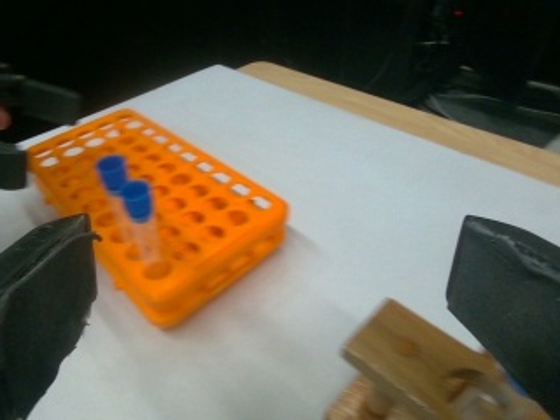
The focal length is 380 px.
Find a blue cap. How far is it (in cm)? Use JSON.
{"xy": [135, 189], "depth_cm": 19.4}
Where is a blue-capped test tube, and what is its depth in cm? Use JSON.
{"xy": [111, 165], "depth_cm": 20.5}
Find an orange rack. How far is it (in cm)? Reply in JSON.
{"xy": [221, 216], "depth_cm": 27.3}
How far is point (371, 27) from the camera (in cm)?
135.2
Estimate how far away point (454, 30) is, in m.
1.715
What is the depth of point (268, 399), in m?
0.222
